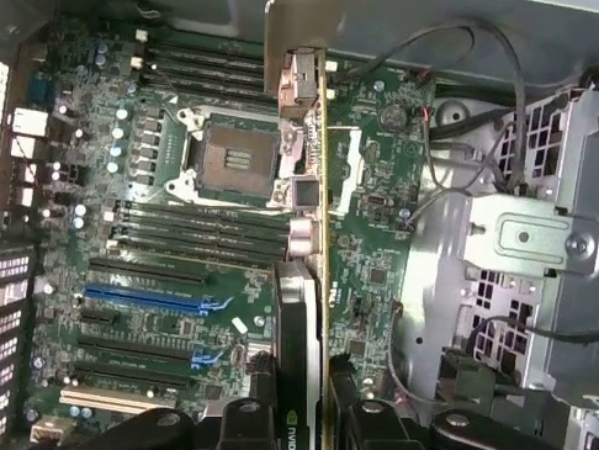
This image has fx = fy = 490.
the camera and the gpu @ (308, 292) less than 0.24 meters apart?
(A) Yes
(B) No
(A)
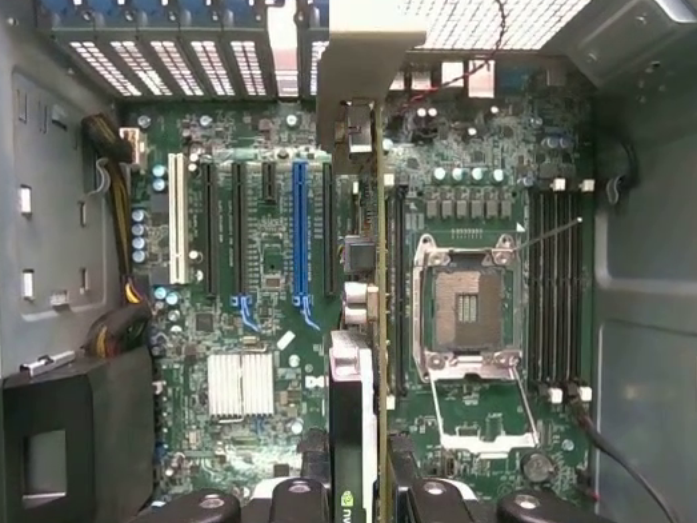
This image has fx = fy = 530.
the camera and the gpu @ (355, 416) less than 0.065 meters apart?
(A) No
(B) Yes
(A)
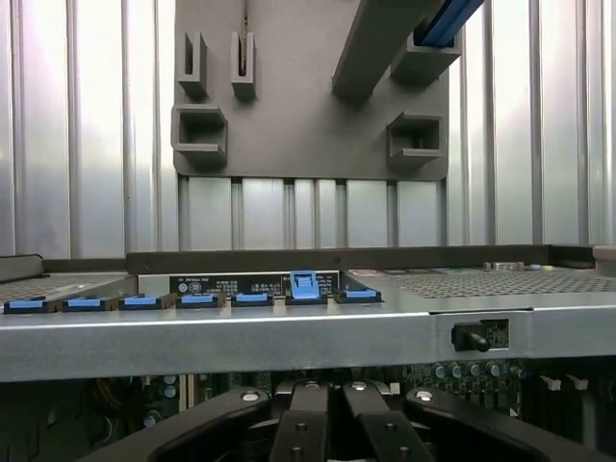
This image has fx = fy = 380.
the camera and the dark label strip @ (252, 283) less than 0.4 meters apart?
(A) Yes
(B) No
(A)
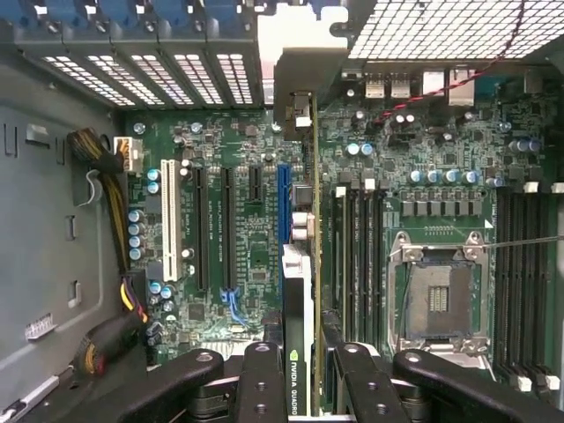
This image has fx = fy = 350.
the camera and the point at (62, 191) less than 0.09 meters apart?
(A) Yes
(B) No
(B)
